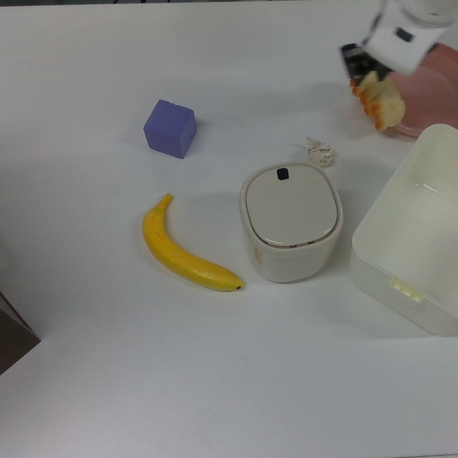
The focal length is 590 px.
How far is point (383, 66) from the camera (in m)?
0.872
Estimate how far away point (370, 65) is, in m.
0.815
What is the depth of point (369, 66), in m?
0.817
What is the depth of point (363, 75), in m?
0.843
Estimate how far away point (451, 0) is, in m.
0.624
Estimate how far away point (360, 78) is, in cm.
85.9
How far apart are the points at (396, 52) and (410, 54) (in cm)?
1.6
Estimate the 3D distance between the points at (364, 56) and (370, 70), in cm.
2.2
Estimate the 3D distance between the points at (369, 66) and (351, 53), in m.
0.046
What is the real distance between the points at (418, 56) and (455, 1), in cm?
7.0
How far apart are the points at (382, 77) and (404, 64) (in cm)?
20.7
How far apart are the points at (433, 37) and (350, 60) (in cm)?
13.6
